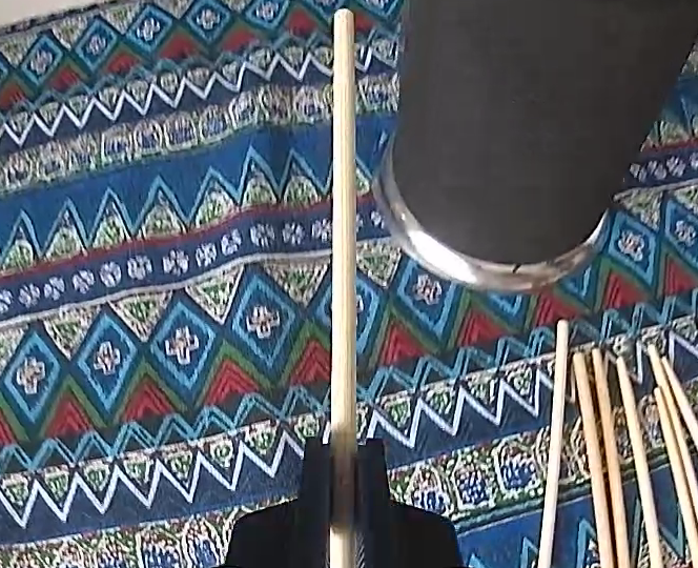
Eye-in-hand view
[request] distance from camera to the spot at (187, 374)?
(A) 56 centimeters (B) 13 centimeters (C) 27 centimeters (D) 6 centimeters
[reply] (C) 27 centimeters
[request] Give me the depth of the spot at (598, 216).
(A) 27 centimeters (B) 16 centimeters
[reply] (A) 27 centimeters
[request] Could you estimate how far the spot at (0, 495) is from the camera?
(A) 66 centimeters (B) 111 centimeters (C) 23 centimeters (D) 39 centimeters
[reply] (C) 23 centimeters
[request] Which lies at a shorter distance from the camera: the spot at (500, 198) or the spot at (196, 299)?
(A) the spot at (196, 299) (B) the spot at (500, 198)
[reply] (B) the spot at (500, 198)
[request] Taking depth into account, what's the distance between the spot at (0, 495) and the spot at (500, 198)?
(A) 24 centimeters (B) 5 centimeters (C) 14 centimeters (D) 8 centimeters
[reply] (A) 24 centimeters
